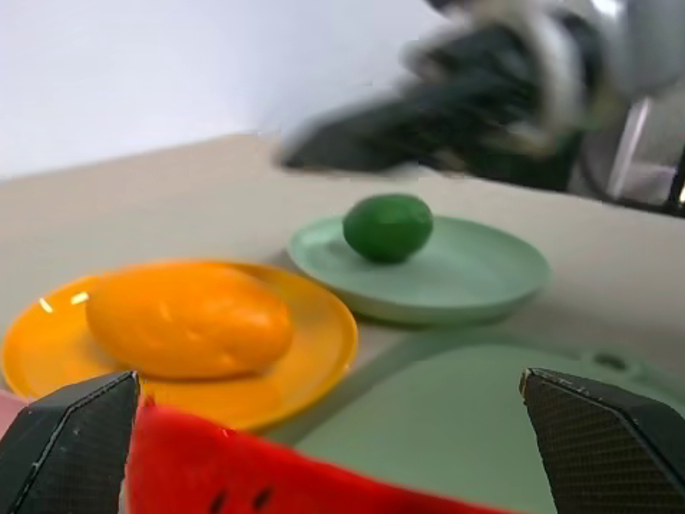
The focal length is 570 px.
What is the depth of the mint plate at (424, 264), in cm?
42.1
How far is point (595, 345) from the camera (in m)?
0.346
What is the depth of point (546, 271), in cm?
39.9
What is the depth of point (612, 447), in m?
0.076
